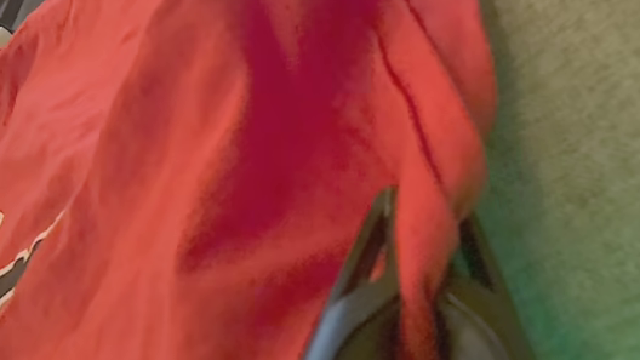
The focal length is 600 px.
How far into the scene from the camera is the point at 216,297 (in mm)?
108

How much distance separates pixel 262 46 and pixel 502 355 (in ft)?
0.231

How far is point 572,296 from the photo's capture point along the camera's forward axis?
0.286ft

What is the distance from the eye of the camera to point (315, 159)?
11.2 cm

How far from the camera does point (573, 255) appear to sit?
88 millimetres

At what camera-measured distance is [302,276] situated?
10.7 centimetres

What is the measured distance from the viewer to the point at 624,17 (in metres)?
0.091

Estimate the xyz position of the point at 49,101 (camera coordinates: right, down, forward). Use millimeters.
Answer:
(-106, -32, 254)

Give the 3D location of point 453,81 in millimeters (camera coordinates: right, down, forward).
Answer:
(22, -16, 98)

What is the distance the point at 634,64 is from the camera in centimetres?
8.8

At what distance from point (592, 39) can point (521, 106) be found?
0.016 m

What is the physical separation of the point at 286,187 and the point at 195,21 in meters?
0.035

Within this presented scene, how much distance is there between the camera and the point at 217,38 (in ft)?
0.366

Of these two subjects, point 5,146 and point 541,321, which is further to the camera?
point 5,146

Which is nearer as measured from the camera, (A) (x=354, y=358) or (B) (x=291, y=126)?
(A) (x=354, y=358)

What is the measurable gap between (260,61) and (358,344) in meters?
0.058

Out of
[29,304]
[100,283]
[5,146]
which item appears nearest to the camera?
[100,283]

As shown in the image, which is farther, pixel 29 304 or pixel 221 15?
pixel 29 304

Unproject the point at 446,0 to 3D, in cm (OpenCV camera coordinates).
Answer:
(2.4, -3.4, 11.1)

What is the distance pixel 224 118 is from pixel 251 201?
0.053 ft

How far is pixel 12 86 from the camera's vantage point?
0.969 feet

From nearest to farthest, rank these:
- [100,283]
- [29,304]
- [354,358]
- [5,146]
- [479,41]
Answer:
[354,358] < [479,41] < [100,283] < [29,304] < [5,146]

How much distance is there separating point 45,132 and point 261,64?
16.0cm
